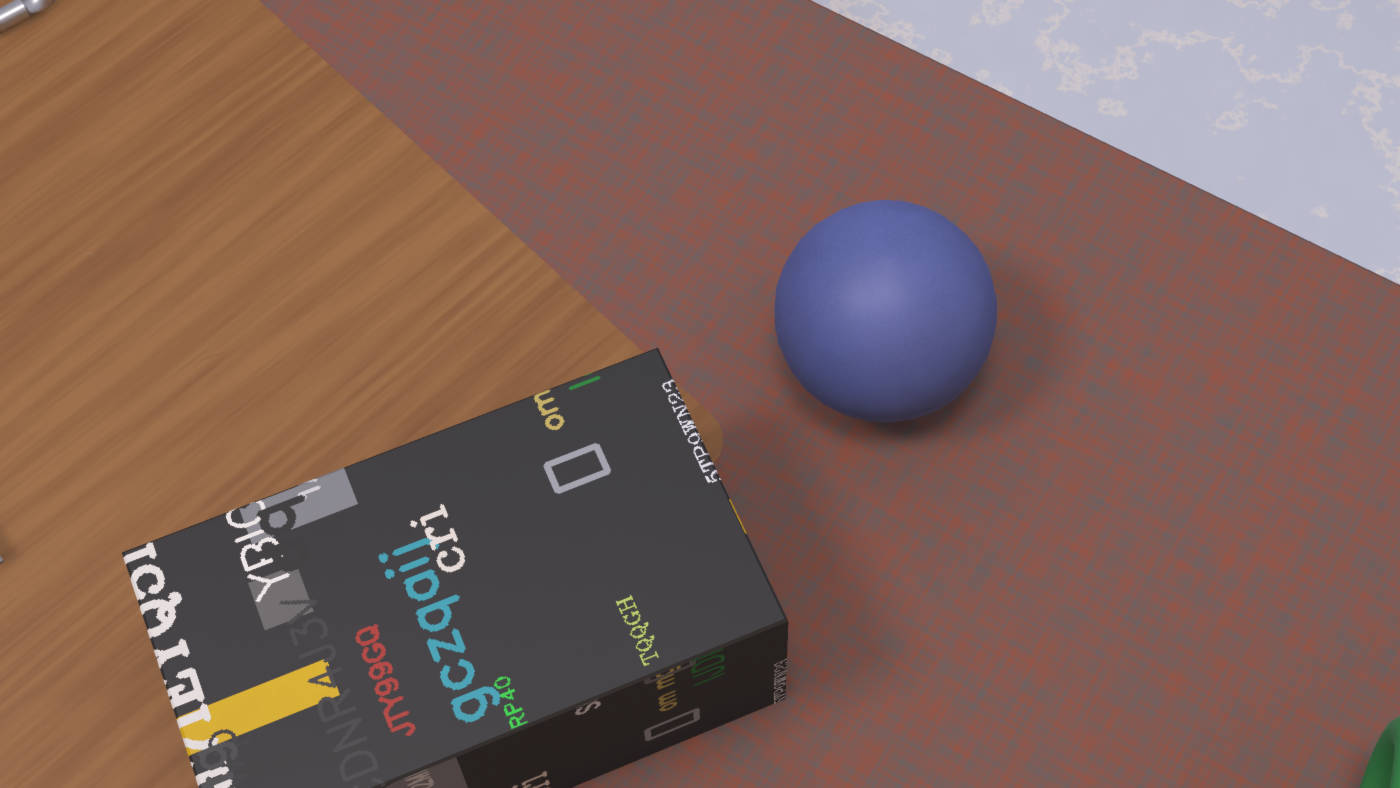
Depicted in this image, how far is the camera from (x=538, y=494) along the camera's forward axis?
597 mm

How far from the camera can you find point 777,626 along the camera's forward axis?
579 millimetres

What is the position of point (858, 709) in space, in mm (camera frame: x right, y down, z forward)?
(46, 91, 632)

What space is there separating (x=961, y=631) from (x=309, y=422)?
0.21 meters

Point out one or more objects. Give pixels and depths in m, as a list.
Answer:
- box (472,604): 0.582 m

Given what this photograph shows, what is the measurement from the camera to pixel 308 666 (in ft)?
1.89

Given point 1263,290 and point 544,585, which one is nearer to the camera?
point 544,585

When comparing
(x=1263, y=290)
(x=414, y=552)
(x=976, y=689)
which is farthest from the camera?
(x=1263, y=290)

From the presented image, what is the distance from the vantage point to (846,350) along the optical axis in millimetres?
627

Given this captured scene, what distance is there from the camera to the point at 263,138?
729 millimetres

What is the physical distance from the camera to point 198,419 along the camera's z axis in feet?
2.23

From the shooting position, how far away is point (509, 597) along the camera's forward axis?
583 millimetres

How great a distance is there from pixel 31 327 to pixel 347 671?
0.645ft

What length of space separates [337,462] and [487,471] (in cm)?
9.0

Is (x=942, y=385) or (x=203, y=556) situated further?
(x=942, y=385)

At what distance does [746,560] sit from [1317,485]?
0.19 meters

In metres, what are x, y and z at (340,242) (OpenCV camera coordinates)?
(-0.117, -0.049, 0.709)

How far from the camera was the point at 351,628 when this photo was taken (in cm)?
58.0
